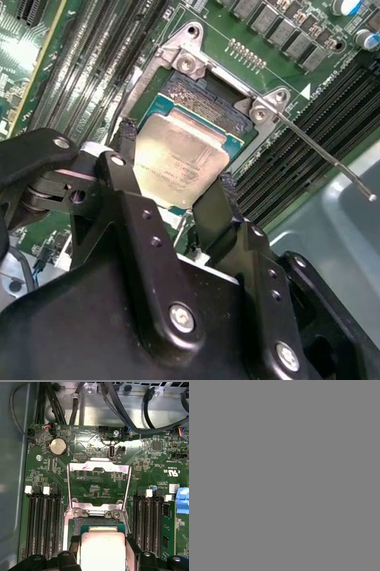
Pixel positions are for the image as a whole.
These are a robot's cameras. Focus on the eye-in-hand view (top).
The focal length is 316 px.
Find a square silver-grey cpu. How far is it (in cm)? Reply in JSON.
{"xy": [186, 165], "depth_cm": 14.5}
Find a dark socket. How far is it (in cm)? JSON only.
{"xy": [204, 94], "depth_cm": 15.9}
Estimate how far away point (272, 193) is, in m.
0.192
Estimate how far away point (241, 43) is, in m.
0.147
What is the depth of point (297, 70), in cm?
15.3
